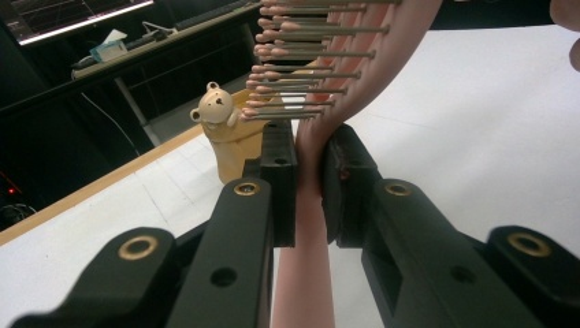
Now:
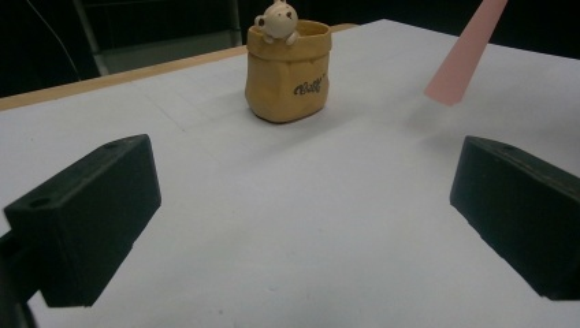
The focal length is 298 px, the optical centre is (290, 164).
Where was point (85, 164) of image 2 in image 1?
on the gripper
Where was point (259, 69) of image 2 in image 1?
[216, 150]
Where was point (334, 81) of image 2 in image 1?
hidden
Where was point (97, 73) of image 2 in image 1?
[149, 142]
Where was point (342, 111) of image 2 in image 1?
hidden
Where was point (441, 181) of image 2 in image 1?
hidden
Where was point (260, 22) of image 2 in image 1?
[195, 115]
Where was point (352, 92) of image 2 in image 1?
hidden
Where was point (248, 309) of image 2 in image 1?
out of view
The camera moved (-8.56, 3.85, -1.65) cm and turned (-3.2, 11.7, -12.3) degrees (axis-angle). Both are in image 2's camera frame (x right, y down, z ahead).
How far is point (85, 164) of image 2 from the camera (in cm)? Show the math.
In image 1: it moves with the camera, so can't triangulate
Depth by eye ≈ 6.9 cm
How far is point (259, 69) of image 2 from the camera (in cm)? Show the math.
In image 1: (216, 150)
Lens distortion: small
Corrected for the turn = (216, 150) rotated by (3.2, -11.7, 12.3) degrees = (154, 108)
Shift in x = 154 − 259 = -105 px
Pixels from centre = 154 − 290 = -136 px
Depth = (focal length × move right − pixels from centre × move ahead) / shift = (298 × (-8.56) − (-136) × (-1.65)) / (-105) = (-2550.88 − 224.4) / (-105) = -2775.28 / (-105) = 26.4 cm
